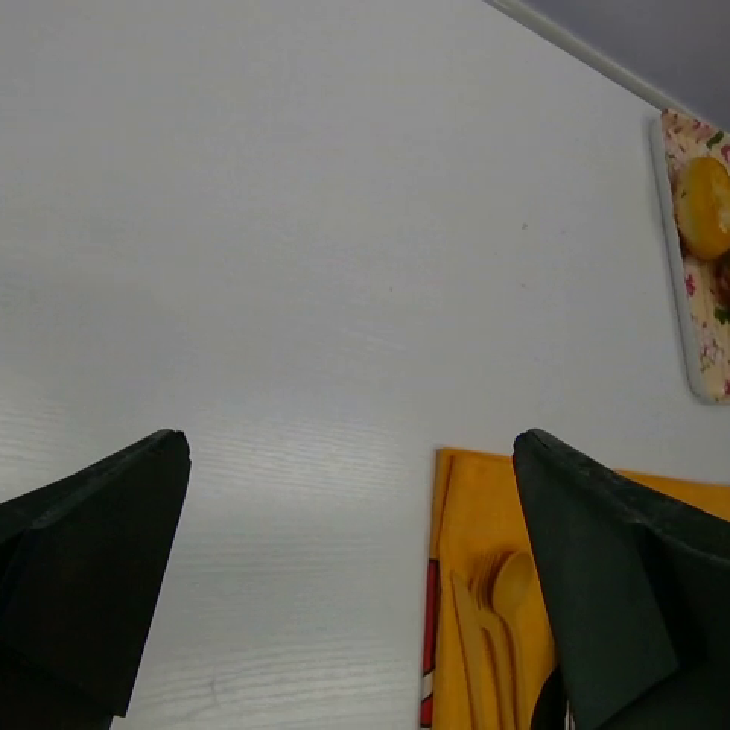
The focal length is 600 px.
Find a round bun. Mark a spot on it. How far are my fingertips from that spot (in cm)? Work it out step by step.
Where the fingertips would meet: pixel (350, 438), depth ≈ 14.9 cm
Round bun: pixel (706, 209), depth ≈ 54.0 cm
Forward = object depth - fingertip depth = 54.0 - 14.9 = 39.1 cm
Right of the fingertips ≈ 31.0 cm
Down from the fingertips ≈ -16.7 cm
Straight-line distance = √(forward² + right² + down²) = √(39.1² + 31.0² + (-16.7)²) = 52.6 cm
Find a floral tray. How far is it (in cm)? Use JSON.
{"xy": [720, 342], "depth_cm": 58.4}
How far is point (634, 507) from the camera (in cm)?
9.1
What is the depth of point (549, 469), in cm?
12.1
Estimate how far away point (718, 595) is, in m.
0.06
